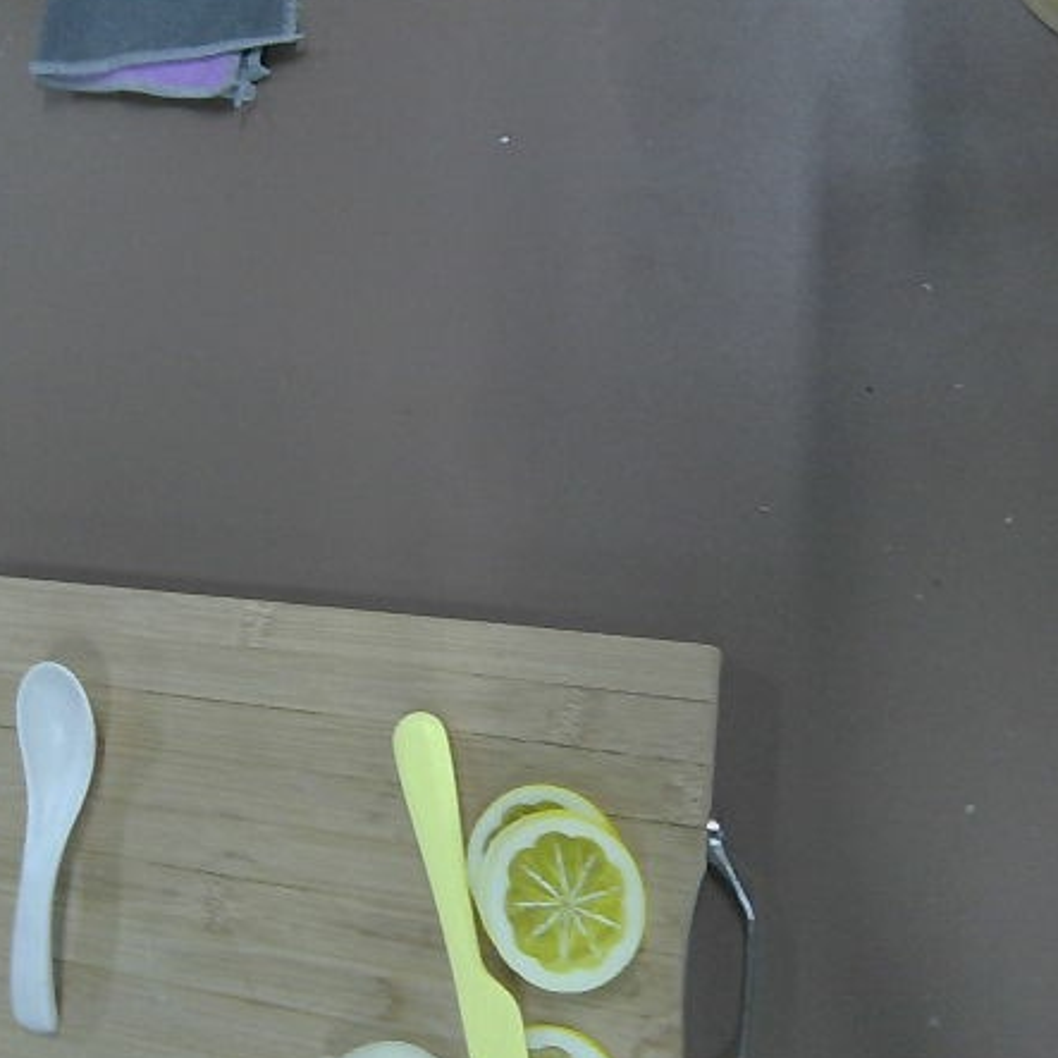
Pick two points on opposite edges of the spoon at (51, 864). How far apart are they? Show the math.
True size ≈ 14.6 cm
Edges: (47, 1033), (57, 665)
Apparent size = √((57 − 47)² + (1033 − 665)²) = 368 px
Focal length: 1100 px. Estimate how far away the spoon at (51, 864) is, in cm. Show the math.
Distance = focal length × true size ÷ apparent size = 1100 × 14.6 ÷ 368 = 43.6 cm
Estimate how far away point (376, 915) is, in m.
0.42
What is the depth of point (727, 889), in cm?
40.0
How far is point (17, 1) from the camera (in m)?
0.54
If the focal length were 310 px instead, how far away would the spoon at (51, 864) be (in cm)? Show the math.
Distance = focal length × true size ÷ apparent size = 310 × 14.6 ÷ 368 = 12.3 cm
